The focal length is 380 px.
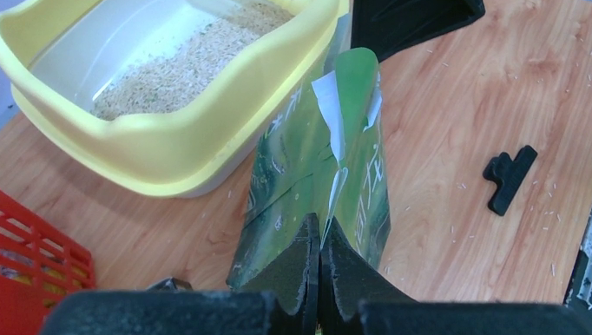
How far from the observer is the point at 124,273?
1.409ft

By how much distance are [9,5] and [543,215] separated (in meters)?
0.709

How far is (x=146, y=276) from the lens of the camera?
426 mm

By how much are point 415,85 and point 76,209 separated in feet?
1.503

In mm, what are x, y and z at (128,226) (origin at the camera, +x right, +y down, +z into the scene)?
(-197, 69, 453)

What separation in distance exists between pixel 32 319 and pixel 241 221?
0.209 m

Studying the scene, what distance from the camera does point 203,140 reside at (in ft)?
1.177

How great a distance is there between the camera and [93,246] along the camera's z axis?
446 millimetres

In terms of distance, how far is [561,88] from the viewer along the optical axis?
488mm

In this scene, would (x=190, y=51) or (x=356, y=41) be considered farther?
(x=190, y=51)

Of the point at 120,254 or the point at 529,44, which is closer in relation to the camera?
the point at 120,254

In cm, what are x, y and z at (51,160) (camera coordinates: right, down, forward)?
(-31.0, -0.9, 49.8)

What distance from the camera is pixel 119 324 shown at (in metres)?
0.033

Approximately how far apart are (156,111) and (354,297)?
1.584 ft

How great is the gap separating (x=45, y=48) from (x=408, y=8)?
0.433 m

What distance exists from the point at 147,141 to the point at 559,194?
18.00 inches

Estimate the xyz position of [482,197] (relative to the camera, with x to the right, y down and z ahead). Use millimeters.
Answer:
(223, 36, 433)

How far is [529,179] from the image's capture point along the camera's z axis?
17.24 inches

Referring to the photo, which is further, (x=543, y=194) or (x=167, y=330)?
(x=543, y=194)

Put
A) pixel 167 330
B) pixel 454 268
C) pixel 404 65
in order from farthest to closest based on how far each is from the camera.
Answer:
pixel 404 65
pixel 454 268
pixel 167 330

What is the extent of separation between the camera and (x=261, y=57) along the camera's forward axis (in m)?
0.369

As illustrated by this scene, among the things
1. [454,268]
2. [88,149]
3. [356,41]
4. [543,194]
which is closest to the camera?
[356,41]

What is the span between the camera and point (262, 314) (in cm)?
3.3
